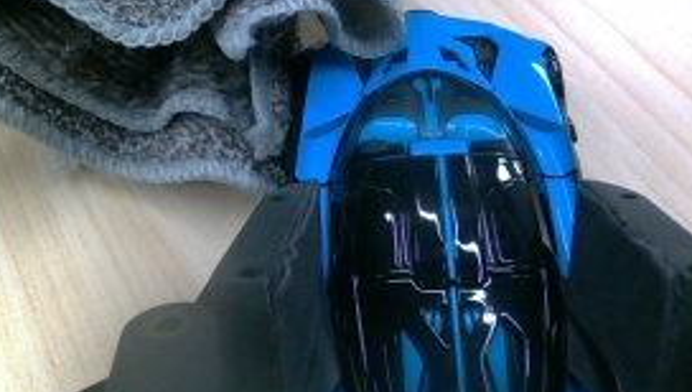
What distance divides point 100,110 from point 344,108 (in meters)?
0.06

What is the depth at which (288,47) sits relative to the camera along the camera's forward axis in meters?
0.13

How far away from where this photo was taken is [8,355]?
5.26 inches

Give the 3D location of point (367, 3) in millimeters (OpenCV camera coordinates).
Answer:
(5, -38, 110)

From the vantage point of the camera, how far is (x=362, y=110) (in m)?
0.11

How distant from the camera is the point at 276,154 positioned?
127 mm

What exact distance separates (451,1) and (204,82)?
0.09 meters

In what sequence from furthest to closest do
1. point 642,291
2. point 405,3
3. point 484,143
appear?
point 405,3, point 484,143, point 642,291

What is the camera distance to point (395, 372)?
0.258 feet

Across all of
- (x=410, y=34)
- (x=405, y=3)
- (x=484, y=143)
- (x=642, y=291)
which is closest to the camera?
(x=642, y=291)

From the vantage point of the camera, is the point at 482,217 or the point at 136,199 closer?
the point at 482,217

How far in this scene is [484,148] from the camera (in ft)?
0.32

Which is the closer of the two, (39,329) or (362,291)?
(362,291)

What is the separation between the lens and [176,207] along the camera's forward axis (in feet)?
0.49

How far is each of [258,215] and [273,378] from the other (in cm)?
2.5

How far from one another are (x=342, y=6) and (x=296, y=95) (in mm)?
24

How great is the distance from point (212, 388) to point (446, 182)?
0.163ft

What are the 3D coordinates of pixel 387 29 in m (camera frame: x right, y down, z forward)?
(0.009, -0.036, 0.119)

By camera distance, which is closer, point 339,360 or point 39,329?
point 339,360

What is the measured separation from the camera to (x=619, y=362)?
0.07 m

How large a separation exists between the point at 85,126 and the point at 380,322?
0.321 ft

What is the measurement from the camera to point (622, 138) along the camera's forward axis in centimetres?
14.6

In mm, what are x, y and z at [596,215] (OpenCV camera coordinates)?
(38, 3, 80)
